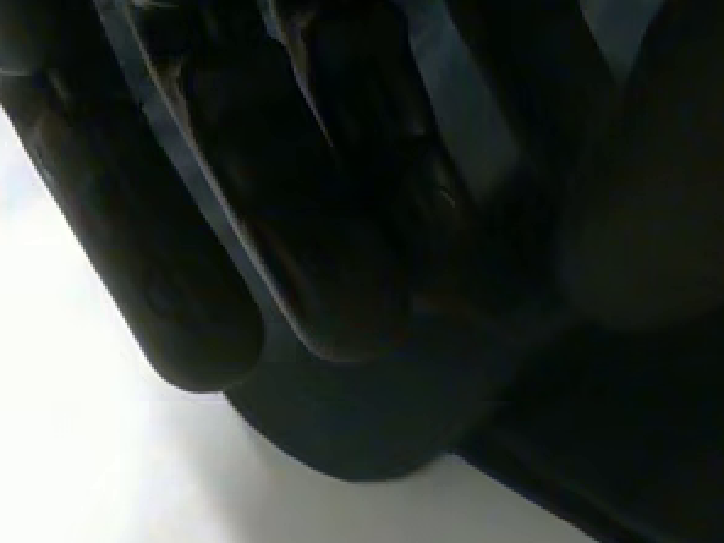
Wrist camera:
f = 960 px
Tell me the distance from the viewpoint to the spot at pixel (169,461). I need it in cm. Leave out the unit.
19.8

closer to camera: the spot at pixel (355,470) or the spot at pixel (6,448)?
spot at pixel (355,470)

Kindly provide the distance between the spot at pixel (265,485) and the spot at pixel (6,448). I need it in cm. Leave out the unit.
9.5

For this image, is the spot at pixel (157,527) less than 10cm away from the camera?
No.

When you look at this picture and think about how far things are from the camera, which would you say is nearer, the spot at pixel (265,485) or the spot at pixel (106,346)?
spot at pixel (265,485)

